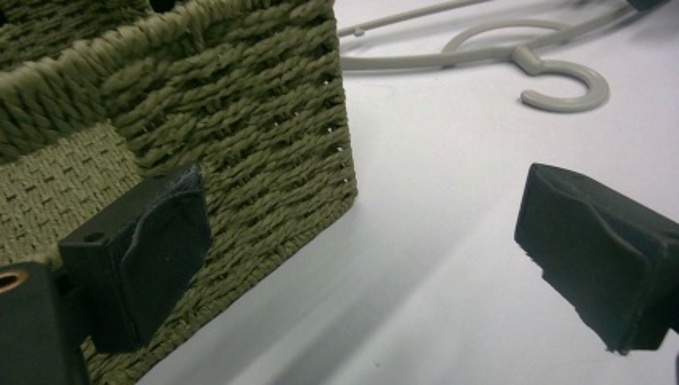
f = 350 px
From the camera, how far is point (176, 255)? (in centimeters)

7.6 cm

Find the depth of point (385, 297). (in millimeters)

156 mm

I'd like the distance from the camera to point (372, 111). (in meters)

0.267 m

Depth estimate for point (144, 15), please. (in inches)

12.3 in

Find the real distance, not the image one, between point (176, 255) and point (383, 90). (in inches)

9.6 in

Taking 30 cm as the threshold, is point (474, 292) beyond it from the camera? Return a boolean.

False

